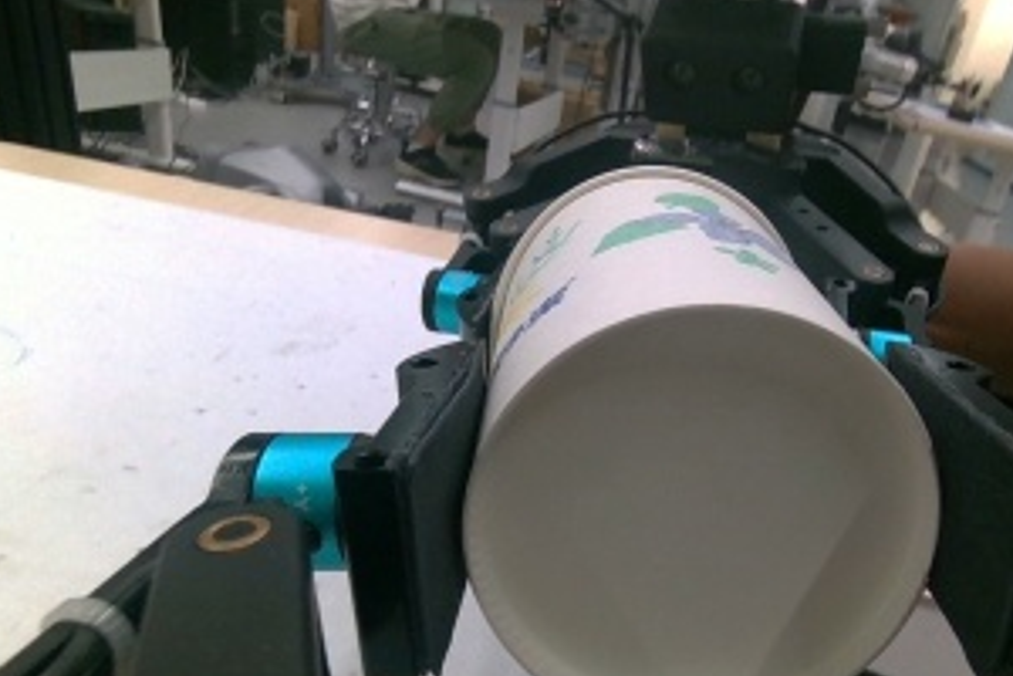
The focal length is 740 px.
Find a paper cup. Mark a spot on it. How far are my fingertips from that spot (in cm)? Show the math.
Where the fingertips would meet: at (680, 436), depth ≈ 11.4 cm
Paper cup: at (700, 505), depth ≈ 8.1 cm
Forward = object depth - fingertip depth = 8.1 - 11.4 = -3.3 cm
Right of the fingertips ≈ 0.0 cm
Down from the fingertips ≈ 0.6 cm
Straight-line distance = sqrt(forward^2 + right^2 + down^2) = sqrt((-3.3)^2 + 0.0^2 + 0.6^2) = 3.4 cm
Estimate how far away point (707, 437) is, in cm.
8.0
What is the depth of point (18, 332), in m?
0.318
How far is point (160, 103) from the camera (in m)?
2.370
